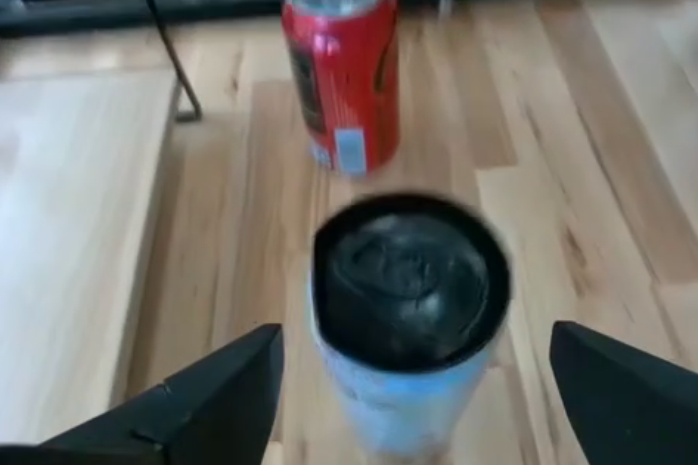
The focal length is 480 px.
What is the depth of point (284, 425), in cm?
25.8
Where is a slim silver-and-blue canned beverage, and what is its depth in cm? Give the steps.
Pixel: (409, 275)
Edges: (313, 326), (500, 326)
Span in the image = 500 − 313 = 187 px
Real span ≈ 4.7 cm
Depth = focal length × real span ÷ span in the image = 480 × 4.7 ÷ 187 = 12.1 cm
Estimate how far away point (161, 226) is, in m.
0.329
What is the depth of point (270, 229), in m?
0.323
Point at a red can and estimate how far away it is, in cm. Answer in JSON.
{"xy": [340, 24], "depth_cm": 24.5}
